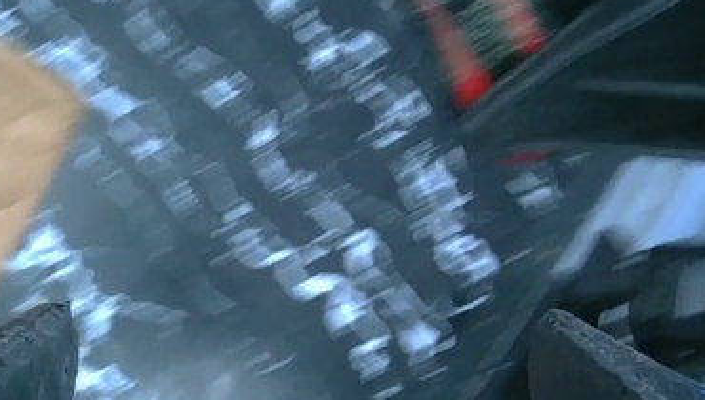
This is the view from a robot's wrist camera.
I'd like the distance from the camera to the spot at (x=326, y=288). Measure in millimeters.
537
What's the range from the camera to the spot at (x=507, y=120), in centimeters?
24.4
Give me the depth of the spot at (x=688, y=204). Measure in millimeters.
758
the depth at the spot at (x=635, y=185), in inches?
28.5
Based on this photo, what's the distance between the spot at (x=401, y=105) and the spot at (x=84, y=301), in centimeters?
27.2
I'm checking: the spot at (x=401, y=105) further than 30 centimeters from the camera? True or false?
True.
